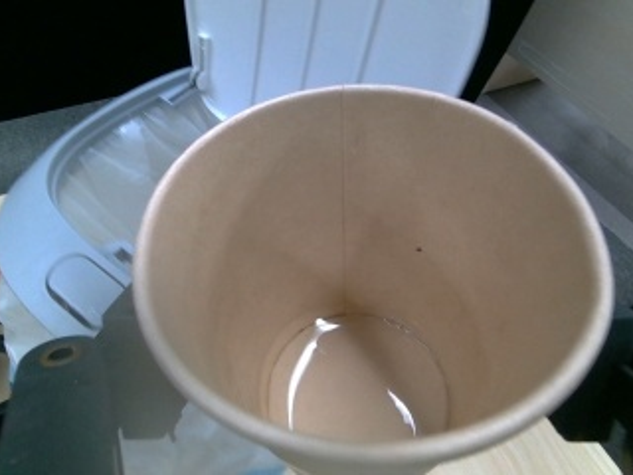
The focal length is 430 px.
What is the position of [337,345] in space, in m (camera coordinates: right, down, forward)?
(0.007, 0.039, 0.154)

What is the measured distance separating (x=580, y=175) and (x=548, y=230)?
5.928 feet

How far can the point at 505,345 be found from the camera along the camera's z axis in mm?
91

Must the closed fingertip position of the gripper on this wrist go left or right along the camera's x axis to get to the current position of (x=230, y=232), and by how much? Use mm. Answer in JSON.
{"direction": "left", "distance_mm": 26}

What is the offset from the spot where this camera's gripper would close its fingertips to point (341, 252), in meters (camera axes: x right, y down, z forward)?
(0.001, -0.002, 0.025)

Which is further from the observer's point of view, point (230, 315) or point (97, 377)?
point (230, 315)

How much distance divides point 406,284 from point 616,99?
61.50 inches

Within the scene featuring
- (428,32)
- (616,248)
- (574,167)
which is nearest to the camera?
(428,32)

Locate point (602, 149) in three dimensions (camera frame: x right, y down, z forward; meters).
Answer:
(1.124, -0.347, 1.701)

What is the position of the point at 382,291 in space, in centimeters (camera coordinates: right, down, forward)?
(2.3, 1.9, 15.1)

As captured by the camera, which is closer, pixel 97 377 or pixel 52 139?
pixel 97 377

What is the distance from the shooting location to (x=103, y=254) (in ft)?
0.626

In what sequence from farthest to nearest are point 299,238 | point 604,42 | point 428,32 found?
1. point 604,42
2. point 428,32
3. point 299,238

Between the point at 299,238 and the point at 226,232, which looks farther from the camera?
the point at 299,238

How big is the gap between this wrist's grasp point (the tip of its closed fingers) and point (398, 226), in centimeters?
2.1

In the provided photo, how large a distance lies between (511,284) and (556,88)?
1708 millimetres

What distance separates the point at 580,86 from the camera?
1.425m

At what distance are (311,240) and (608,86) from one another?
1588 millimetres

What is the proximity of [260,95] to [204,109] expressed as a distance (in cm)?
5.0

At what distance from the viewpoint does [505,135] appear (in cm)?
8.1

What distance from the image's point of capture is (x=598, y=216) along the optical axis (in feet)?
4.886

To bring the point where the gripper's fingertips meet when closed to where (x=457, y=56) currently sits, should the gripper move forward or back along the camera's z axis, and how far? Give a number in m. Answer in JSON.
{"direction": "forward", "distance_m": 0.071}

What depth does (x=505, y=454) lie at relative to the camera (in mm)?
393

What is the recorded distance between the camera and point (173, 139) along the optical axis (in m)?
0.288

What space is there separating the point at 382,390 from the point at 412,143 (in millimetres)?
82

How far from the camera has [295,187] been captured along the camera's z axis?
105mm

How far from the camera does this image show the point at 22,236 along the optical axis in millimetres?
193
